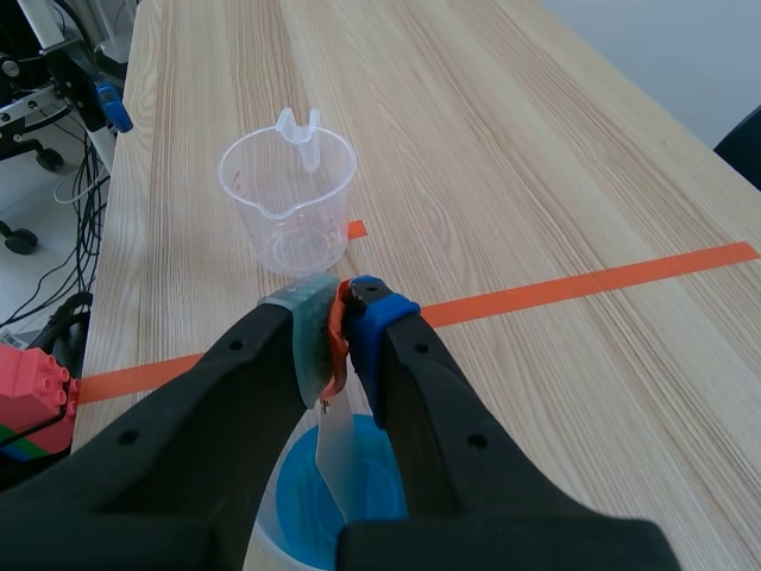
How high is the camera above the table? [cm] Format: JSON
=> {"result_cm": 29}
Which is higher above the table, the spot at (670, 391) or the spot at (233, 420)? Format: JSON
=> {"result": "spot at (233, 420)"}
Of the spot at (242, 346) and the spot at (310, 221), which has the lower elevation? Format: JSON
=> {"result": "spot at (310, 221)"}
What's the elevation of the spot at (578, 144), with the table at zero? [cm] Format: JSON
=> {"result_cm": 0}
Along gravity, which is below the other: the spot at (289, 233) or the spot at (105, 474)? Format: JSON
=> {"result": "spot at (289, 233)"}
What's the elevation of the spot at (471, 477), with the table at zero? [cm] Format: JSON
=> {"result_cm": 22}
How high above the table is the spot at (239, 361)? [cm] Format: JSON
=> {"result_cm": 21}
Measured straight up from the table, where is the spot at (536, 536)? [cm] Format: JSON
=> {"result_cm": 24}
